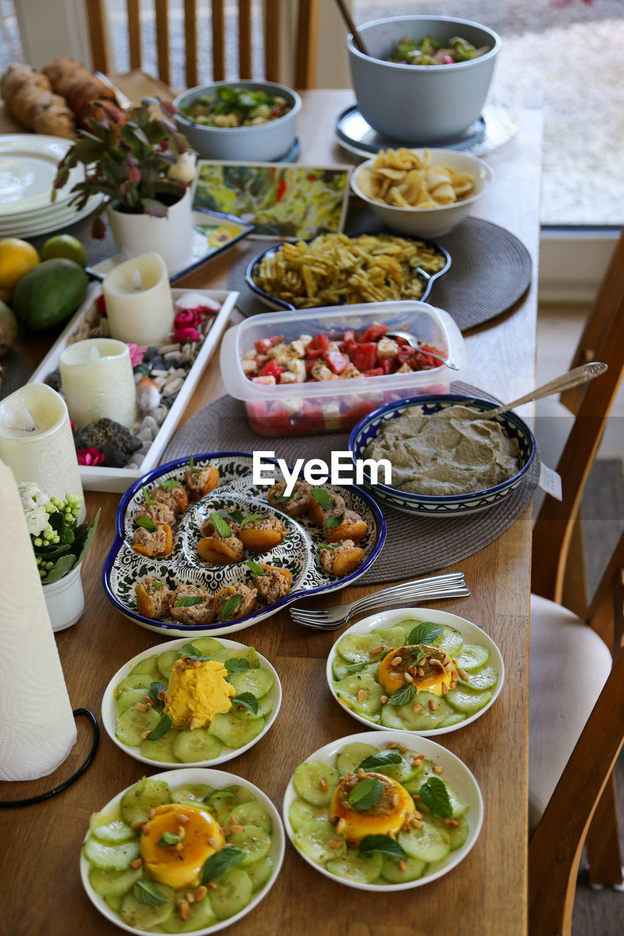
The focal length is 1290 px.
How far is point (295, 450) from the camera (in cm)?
151.3
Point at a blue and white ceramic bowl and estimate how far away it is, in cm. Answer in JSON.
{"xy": [448, 500], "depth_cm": 137.0}
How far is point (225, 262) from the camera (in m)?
1.908
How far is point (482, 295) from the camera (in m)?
1.781
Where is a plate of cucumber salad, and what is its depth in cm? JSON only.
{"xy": [383, 809], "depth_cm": 108.2}
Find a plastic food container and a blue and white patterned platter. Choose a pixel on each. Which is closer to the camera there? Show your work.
Plastic food container: at (339, 391), depth: about 149.5 cm
Blue and white patterned platter: at (223, 575), depth: about 129.3 cm
Comparison: 129.3 < 149.5
Closer: blue and white patterned platter
